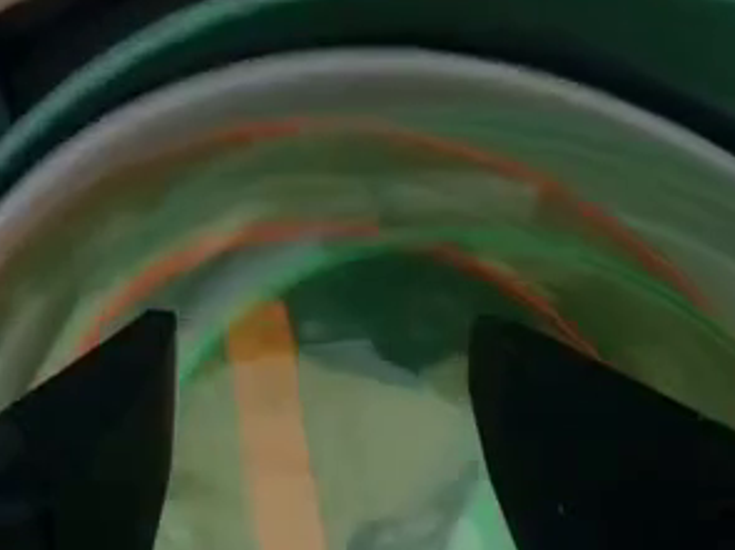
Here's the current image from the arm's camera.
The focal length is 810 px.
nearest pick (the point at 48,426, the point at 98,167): the point at 48,426
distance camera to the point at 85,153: 5 inches
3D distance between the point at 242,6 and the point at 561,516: 4 inches
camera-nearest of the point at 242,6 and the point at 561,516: the point at 561,516
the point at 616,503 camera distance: 3 inches
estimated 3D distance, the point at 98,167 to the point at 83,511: 3 inches
